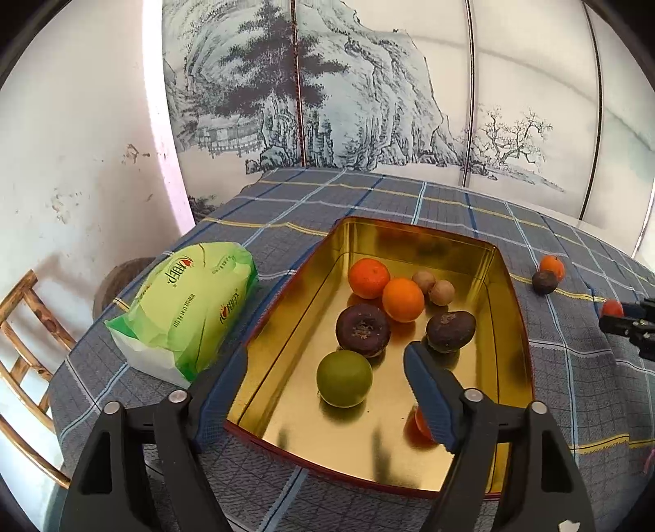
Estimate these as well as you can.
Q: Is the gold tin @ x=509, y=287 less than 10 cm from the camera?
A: No
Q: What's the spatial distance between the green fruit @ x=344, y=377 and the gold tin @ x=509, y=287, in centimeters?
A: 16.0 cm
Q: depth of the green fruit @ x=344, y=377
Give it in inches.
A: 5.6 in
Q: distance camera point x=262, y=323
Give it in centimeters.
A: 15.6 cm
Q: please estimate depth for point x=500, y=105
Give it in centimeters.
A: 46.0 cm
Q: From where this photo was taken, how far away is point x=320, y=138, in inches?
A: 25.8 in
